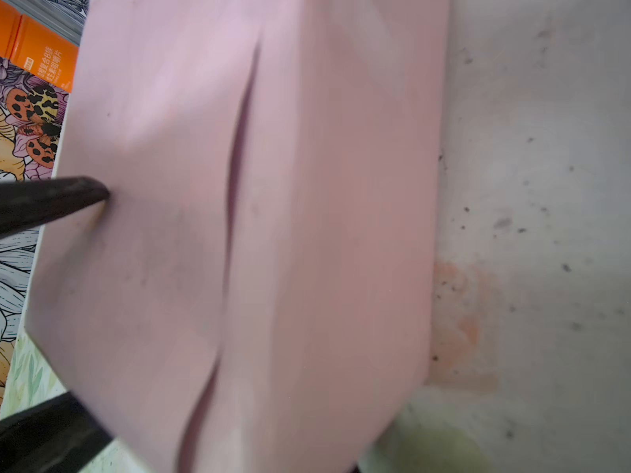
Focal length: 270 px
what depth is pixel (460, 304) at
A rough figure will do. About 87 millimeters.
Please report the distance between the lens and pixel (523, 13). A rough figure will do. About 95 millimeters.
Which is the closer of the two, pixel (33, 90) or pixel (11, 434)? Pixel (11, 434).
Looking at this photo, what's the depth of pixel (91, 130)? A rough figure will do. About 93 millimeters.
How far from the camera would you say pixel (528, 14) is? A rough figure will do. About 94 millimeters.
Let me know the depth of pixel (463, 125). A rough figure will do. About 97 millimeters.
